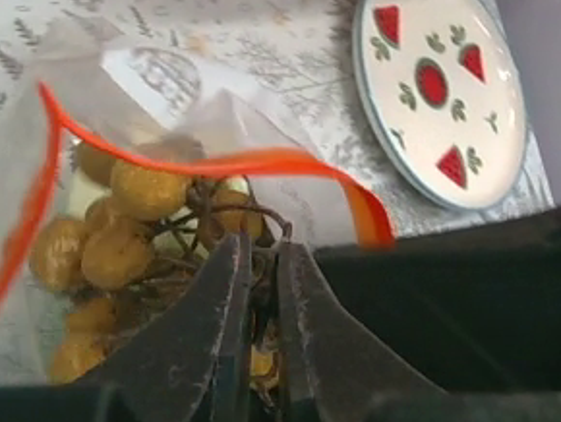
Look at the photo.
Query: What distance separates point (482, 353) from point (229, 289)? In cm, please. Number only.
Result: 11.3
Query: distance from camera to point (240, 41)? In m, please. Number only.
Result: 0.477
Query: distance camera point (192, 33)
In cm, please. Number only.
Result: 45.2
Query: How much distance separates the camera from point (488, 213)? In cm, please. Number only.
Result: 61.7
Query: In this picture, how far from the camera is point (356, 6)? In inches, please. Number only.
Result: 21.2
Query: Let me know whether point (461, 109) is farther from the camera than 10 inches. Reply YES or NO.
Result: YES
